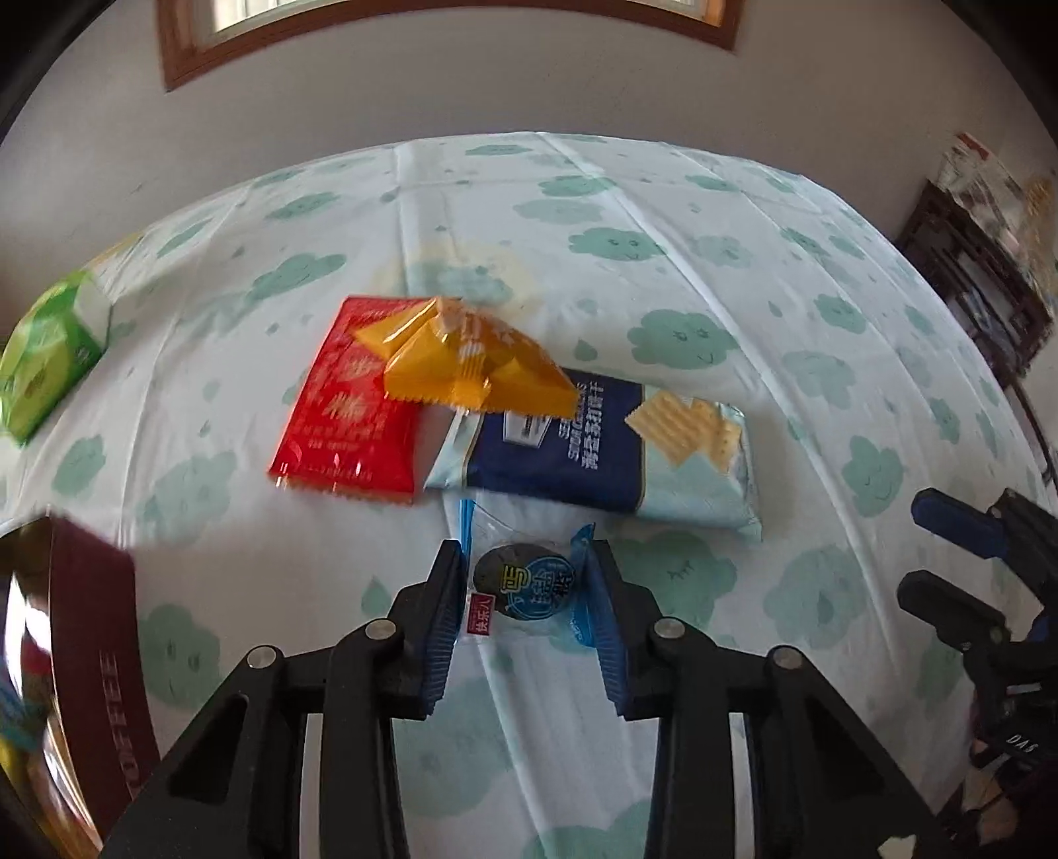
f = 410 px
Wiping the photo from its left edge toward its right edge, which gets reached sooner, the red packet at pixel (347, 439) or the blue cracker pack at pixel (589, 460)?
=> the red packet
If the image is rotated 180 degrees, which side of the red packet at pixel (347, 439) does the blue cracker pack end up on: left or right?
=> left
